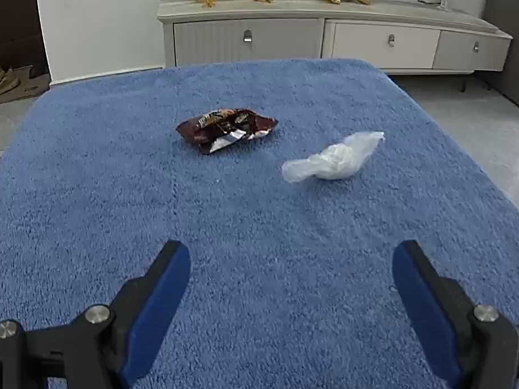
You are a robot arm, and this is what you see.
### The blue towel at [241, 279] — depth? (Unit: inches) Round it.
Around 9 inches.

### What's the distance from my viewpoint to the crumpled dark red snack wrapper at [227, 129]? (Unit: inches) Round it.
Around 14 inches.

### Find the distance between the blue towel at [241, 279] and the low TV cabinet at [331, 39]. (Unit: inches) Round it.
Around 49 inches.

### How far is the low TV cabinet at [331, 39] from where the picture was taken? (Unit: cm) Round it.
Around 133 centimeters.

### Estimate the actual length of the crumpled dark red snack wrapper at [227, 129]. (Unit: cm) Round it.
Around 9 centimeters.

